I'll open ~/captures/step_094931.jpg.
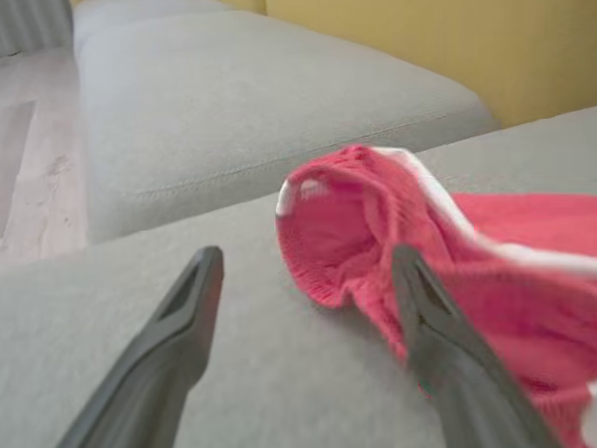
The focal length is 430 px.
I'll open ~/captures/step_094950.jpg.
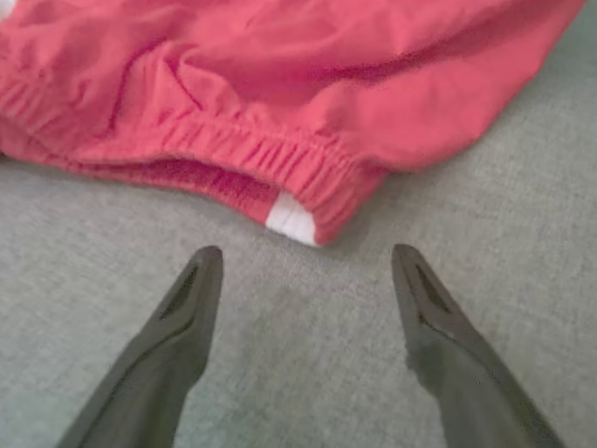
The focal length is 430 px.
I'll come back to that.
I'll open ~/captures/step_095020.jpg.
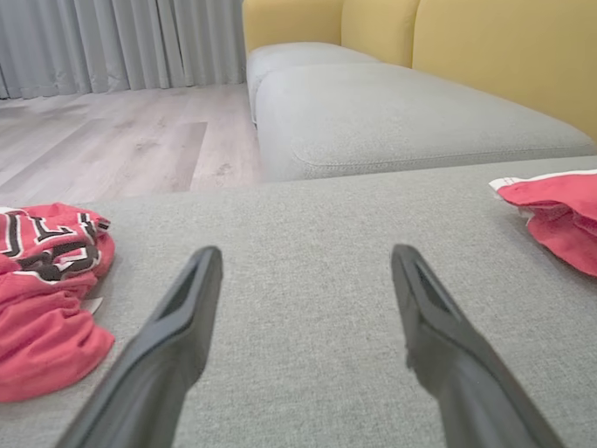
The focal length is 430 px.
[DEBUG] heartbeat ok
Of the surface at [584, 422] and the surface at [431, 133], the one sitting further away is the surface at [431, 133].
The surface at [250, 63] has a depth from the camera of 239 centimetres.
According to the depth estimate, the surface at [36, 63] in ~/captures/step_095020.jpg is 343 centimetres from the camera.
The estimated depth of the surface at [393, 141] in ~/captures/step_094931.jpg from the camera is 54 centimetres.
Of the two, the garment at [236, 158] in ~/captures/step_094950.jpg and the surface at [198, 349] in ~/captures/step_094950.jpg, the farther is the garment at [236, 158] in ~/captures/step_094950.jpg.
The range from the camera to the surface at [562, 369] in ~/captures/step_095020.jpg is 22 centimetres.
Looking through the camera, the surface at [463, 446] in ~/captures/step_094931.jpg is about 7 centimetres away.
